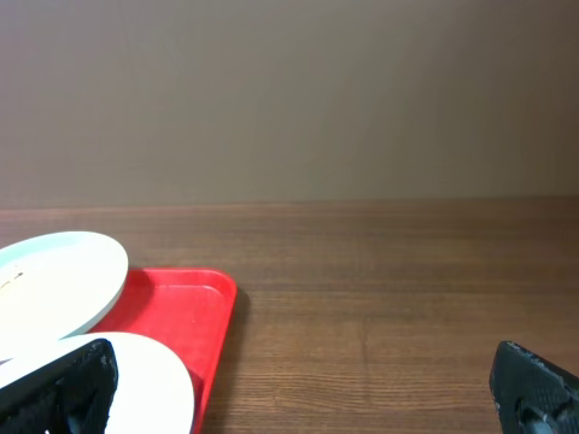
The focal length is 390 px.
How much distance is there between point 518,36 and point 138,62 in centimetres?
51.4

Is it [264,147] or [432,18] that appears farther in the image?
[264,147]

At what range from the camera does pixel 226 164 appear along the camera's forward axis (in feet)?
1.98

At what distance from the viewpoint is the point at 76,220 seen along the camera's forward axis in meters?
0.60

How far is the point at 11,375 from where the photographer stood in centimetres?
30.8

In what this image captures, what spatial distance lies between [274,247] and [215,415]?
240mm

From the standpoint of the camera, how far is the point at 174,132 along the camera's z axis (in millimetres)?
584

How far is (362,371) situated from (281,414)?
0.245 ft

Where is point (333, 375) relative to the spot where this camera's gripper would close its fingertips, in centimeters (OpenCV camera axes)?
(3.3, 9.5, 22.4)

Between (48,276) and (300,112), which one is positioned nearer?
(48,276)

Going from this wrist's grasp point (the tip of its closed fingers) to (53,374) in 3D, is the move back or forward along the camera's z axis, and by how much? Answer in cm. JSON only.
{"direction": "back", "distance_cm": 2.0}

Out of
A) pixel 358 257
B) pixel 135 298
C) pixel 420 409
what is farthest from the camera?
pixel 358 257

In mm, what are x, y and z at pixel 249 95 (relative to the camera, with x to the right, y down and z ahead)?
(-57, -172, 556)

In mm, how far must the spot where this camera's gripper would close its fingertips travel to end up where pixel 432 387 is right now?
255

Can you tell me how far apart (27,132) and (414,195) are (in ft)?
1.96

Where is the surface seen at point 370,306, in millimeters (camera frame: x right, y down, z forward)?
(82, 90, 391)

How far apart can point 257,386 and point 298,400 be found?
0.04 meters

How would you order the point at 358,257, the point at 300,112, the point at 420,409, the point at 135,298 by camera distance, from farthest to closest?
the point at 300,112
the point at 358,257
the point at 135,298
the point at 420,409

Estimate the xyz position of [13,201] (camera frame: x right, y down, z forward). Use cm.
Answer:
(-44.6, -2.4, 64.6)

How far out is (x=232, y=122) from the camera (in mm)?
574

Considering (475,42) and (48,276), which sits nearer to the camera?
(48,276)

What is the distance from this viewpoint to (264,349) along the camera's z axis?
1.144 feet

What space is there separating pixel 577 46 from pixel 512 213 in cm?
24.0

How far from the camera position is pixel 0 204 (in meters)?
0.65

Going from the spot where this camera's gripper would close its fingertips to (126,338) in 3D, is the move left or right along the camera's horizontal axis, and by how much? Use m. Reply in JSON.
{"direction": "left", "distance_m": 0.140}

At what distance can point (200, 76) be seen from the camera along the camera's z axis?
21.50 inches

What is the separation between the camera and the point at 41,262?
459mm
